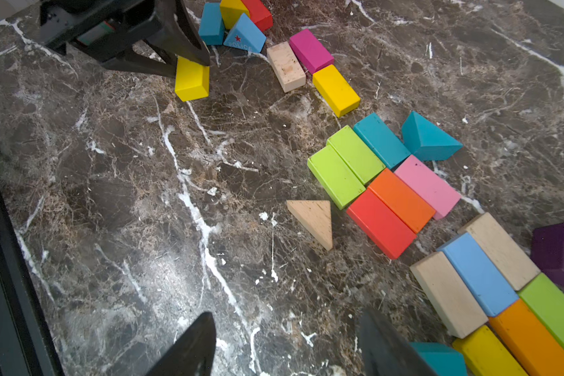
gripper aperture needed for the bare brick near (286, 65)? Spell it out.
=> Three centimetres
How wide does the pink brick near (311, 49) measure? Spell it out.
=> Three centimetres
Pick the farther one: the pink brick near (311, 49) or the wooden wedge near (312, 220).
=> The pink brick
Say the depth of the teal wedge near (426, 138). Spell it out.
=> Twenty-two centimetres
